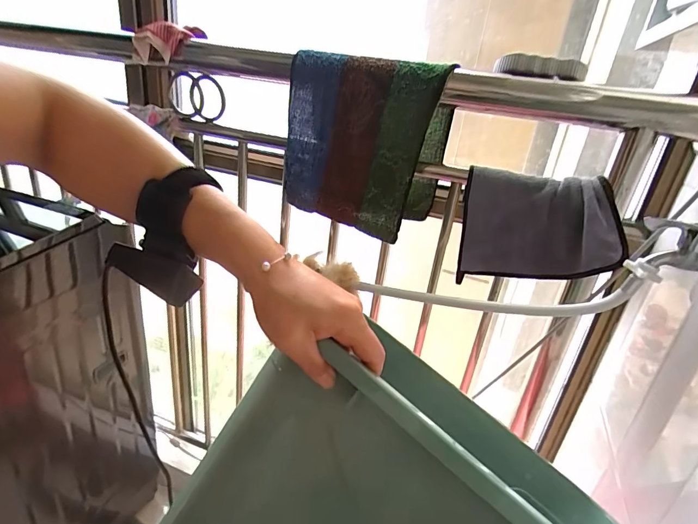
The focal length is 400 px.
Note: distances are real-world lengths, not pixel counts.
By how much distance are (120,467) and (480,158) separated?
146.5 cm

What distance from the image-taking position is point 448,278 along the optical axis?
0.836m

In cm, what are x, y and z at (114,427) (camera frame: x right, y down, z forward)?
(-81.7, 57.7, 140.3)

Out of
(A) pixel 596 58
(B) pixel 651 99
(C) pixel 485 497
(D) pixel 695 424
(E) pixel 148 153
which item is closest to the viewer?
(C) pixel 485 497

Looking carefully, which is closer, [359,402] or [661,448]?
[359,402]

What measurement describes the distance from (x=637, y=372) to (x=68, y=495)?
165.9 centimetres

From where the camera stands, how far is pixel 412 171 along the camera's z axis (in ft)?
2.401

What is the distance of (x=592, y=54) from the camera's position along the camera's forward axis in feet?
7.161

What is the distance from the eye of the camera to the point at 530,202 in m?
0.654

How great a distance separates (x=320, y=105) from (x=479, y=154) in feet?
1.040

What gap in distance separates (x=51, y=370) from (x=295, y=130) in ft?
4.104

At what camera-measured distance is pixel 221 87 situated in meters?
0.837

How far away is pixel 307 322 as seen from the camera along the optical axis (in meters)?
0.283

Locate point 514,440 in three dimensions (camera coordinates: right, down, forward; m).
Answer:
(0.244, 0.263, 0.594)

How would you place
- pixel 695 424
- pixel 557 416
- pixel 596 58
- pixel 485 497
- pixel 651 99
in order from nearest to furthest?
pixel 485 497 → pixel 651 99 → pixel 695 424 → pixel 557 416 → pixel 596 58

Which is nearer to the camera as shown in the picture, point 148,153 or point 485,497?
point 485,497

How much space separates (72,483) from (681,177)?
1.763 m

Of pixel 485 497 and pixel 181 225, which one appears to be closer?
pixel 485 497

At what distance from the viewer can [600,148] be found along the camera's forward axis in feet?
2.248

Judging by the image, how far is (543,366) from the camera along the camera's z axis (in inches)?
30.71

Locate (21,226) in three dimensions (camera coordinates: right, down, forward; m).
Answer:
(-1.101, -0.118, 1.357)

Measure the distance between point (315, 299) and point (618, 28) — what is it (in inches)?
97.45

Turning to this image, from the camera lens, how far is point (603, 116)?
626 mm
